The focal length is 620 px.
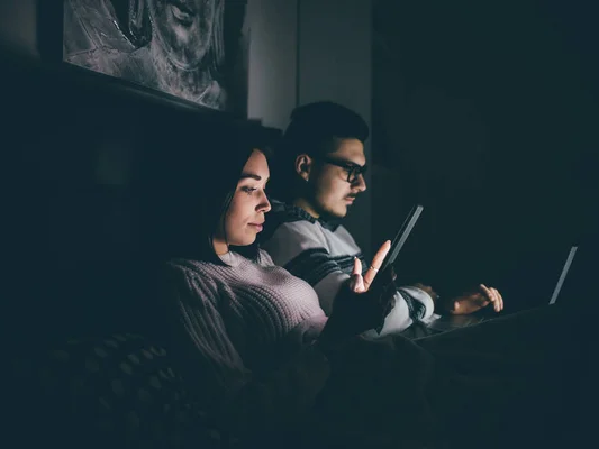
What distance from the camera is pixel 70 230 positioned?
3.54ft

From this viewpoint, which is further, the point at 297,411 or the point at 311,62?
the point at 311,62

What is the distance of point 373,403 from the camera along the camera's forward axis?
1.09 meters

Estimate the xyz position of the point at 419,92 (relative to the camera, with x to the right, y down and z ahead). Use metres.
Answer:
(0.55, -0.60, 2.84)

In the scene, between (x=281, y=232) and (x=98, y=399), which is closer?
(x=98, y=399)

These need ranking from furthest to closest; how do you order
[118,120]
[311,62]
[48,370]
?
1. [311,62]
2. [118,120]
3. [48,370]

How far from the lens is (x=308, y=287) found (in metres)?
1.41

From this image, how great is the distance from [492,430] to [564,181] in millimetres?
1813

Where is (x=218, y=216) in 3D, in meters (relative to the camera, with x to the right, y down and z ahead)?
(-0.16, -0.02, 1.25)

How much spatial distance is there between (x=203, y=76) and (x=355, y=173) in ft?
1.71

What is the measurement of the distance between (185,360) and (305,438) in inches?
9.7

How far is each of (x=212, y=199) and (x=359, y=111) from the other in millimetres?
1617

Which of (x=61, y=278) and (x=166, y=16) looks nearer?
(x=61, y=278)

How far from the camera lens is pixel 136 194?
50.9 inches

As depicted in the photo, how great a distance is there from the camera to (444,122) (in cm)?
281

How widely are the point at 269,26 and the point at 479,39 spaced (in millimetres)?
1070

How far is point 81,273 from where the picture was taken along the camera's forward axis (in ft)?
3.58

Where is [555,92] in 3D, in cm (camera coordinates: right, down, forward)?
(110, -57, 268)

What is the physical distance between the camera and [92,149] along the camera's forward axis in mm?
1183

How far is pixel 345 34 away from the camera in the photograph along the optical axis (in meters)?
2.66

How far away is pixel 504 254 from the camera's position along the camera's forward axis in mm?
2741

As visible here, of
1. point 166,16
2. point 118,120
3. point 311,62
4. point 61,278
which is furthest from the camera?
point 311,62

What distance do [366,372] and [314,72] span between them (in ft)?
5.51
